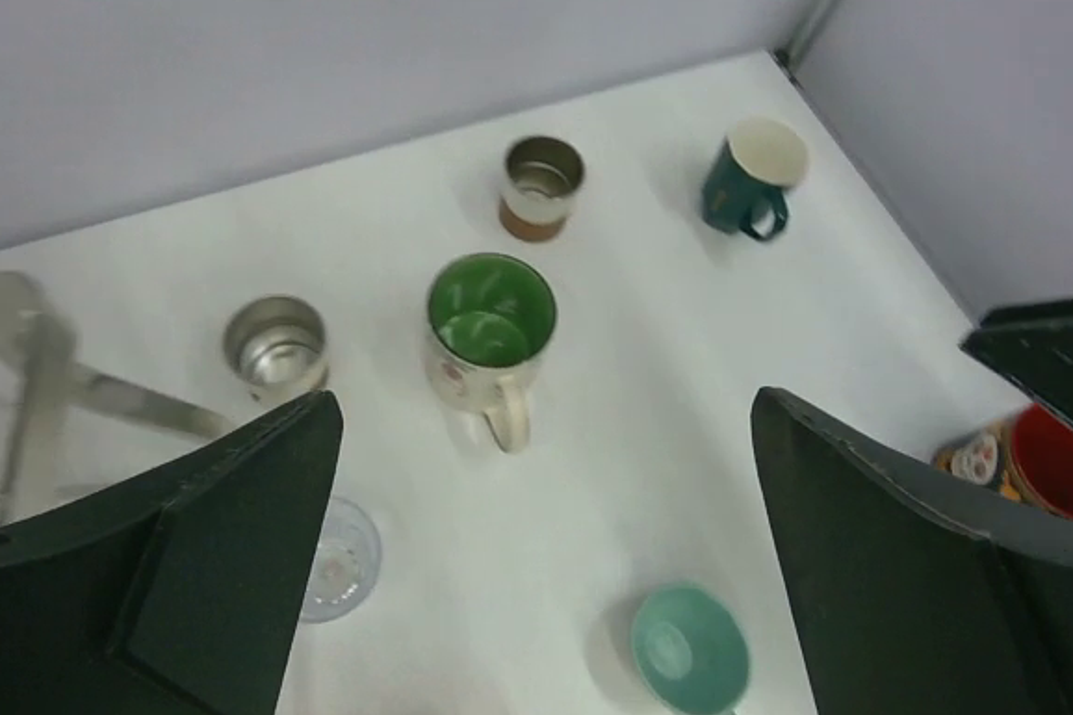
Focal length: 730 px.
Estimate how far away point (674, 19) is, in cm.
80.1
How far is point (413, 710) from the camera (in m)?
0.534
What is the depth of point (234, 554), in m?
0.102
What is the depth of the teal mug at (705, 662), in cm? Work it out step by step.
True size ≈ 8.4 cm
Edge pixels: (635, 662), (749, 662)
Size in the image = 749 - 635 = 114 px
Distance from the camera = focal length * true size / size in the image = 730 * 8.4 / 114 = 53.8 cm
